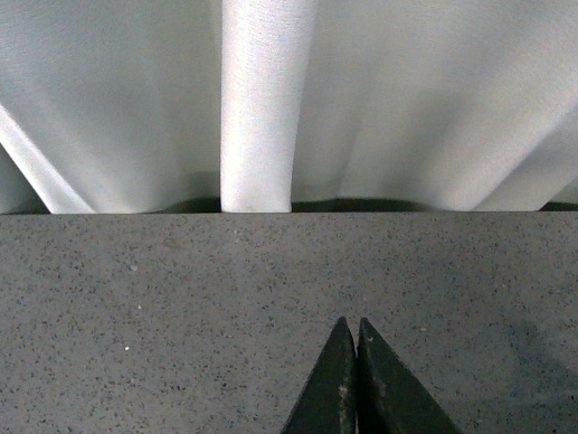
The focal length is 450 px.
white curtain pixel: column 284, row 77
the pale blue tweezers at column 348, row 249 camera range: Can't see any pale blue tweezers
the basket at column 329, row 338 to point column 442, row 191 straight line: No basket in view
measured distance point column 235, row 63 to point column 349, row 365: 17.2 cm
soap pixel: Soap not found
